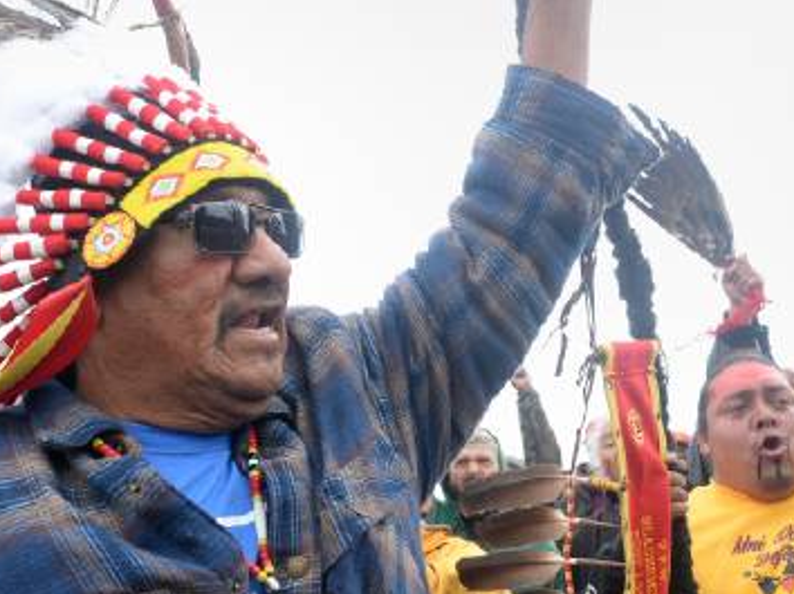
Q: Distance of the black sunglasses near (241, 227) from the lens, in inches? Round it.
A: 54 in
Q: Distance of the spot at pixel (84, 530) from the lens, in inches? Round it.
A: 50 in
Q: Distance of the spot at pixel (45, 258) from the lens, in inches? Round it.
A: 55 in
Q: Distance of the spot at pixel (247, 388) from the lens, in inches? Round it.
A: 53 in
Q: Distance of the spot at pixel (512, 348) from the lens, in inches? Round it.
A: 57 in
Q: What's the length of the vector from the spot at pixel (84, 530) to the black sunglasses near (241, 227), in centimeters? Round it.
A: 33 cm
